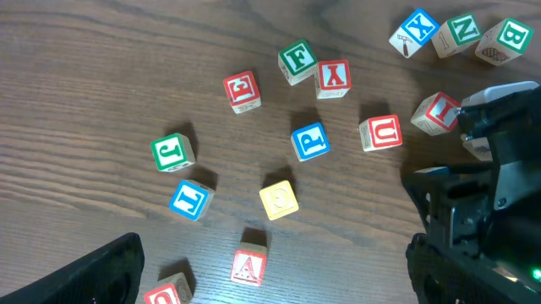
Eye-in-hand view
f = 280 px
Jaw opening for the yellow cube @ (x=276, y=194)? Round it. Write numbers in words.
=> three centimetres
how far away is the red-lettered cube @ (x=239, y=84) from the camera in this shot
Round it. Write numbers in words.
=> twenty-seven centimetres
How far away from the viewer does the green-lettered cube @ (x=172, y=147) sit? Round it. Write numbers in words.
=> twenty-seven centimetres
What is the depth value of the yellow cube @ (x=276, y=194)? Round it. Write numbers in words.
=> twenty-six centimetres
